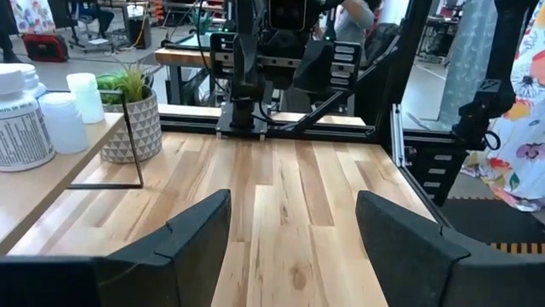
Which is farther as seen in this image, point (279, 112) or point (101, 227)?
point (279, 112)

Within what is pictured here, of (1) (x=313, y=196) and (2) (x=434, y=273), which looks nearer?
(2) (x=434, y=273)

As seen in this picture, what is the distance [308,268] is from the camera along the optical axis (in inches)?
14.79

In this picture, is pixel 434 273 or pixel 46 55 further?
pixel 46 55

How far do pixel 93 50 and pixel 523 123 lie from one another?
5.80 metres

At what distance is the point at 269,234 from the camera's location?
16.69 inches

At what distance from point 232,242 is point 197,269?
352 millimetres

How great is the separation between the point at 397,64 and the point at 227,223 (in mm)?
643

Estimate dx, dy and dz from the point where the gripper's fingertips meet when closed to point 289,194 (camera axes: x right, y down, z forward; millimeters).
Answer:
(19, 52, 406)

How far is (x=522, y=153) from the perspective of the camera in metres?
2.06

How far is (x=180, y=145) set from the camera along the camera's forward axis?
0.65 metres

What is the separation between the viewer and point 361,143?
0.72 m

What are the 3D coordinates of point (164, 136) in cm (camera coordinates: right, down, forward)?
(-27.2, -4.7, 68.3)

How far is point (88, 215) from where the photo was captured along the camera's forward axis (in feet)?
1.41

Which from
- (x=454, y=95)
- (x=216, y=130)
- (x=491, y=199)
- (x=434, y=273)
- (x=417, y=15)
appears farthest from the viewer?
(x=454, y=95)

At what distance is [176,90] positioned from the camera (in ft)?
6.00

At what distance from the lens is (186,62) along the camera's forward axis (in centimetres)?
161.6

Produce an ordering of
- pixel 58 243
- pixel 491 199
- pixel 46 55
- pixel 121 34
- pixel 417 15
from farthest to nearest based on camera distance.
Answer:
pixel 121 34 > pixel 46 55 > pixel 491 199 > pixel 417 15 > pixel 58 243

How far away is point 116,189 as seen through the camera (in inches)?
19.28

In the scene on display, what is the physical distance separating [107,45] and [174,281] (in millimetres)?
5764

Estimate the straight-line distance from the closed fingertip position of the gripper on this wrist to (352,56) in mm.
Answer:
289

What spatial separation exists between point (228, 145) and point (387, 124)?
15.71 inches

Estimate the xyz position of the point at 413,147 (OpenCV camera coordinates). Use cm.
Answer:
(36.6, -2.1, 72.3)

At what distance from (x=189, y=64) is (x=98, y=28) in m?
4.52

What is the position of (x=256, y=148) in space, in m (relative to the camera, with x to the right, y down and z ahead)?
(-0.042, -0.017, 0.662)

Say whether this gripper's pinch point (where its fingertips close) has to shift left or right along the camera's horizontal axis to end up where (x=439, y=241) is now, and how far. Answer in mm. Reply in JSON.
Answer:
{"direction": "right", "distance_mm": 30}

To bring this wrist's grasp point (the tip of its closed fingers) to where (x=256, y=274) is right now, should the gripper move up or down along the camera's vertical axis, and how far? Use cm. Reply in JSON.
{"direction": "down", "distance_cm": 13.7}
